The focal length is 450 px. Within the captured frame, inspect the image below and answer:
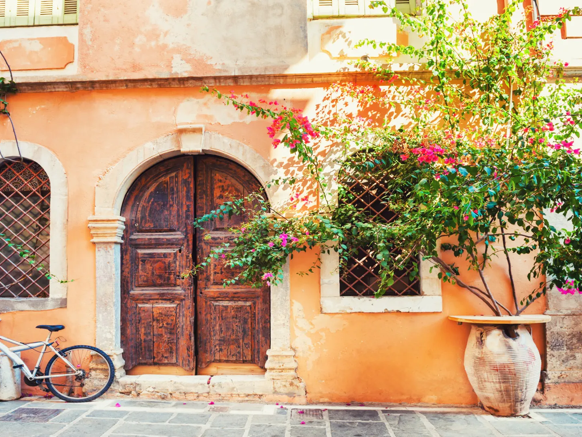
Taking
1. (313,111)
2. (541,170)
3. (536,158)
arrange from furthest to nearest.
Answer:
(313,111) → (536,158) → (541,170)

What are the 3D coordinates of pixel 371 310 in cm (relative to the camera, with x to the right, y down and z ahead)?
(77, 89, 435)

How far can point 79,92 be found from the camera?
4.67 meters

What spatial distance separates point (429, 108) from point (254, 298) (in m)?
2.54

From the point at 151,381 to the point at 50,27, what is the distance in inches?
154

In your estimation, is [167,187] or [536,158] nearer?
[536,158]

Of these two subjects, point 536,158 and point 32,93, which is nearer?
point 536,158

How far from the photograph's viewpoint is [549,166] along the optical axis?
3.31m

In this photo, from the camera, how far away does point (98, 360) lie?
4.36 meters

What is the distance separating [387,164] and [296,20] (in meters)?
1.79

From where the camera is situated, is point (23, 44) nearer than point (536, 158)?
No

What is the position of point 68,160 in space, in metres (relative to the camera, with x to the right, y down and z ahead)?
(-2.31, -0.60, 4.60)

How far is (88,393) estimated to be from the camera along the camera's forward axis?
14.3ft

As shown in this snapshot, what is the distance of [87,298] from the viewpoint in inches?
176

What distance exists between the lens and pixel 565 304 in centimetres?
435

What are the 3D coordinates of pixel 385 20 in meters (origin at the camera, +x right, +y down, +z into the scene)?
(0.98, -2.07, 4.74)

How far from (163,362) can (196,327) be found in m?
0.49

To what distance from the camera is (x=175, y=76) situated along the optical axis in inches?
179

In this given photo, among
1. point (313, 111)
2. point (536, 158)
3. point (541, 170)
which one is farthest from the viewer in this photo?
point (313, 111)

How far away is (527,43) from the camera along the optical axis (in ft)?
14.1

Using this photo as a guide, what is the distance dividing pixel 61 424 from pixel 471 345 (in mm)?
3573

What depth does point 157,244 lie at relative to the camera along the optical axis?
4.68 metres

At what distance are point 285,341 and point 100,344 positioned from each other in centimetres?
185
